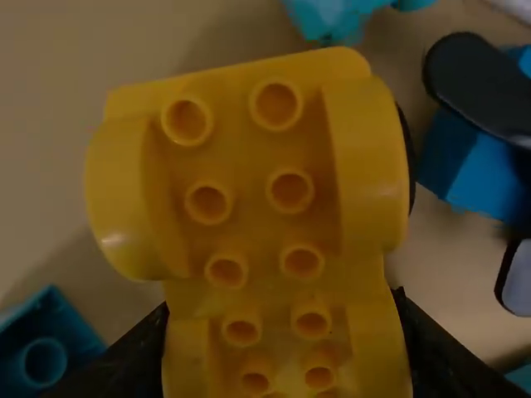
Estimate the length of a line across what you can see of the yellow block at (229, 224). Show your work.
True size ≈ 5.5 cm
Edges: (91, 227), (407, 222)
Size in pixels = √((407 - 91)² + (227 - 222)²) = 316 px
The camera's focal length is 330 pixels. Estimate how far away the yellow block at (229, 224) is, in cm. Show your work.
Depth = focal length · true size / size in pixels = 330 · 5.5 / 316 = 5.7 cm
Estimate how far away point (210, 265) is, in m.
0.063
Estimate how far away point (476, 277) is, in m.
0.097
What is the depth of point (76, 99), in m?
0.086
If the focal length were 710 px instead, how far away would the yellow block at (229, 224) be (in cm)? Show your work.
Depth = focal length · true size / size in pixels = 710 · 5.5 / 316 = 12.4 cm
